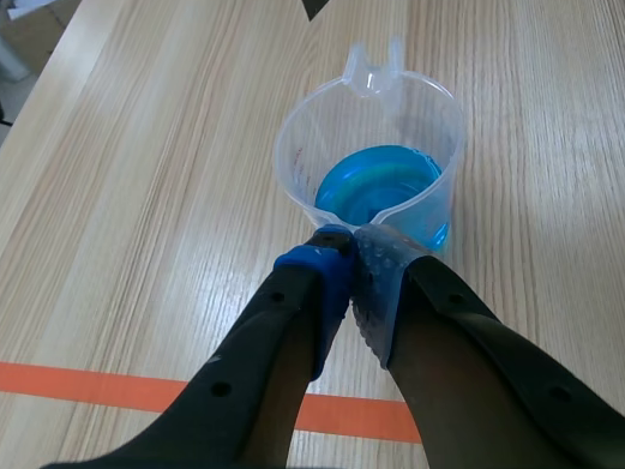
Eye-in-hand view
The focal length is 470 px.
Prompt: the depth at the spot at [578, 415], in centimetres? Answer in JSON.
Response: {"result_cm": 6.1}

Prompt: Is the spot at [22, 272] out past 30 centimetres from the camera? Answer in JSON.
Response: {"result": true}

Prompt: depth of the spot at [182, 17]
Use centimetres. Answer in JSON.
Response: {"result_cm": 50.2}

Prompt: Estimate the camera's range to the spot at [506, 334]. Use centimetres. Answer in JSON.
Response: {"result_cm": 7.8}

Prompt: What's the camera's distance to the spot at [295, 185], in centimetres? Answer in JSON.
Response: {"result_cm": 24.7}

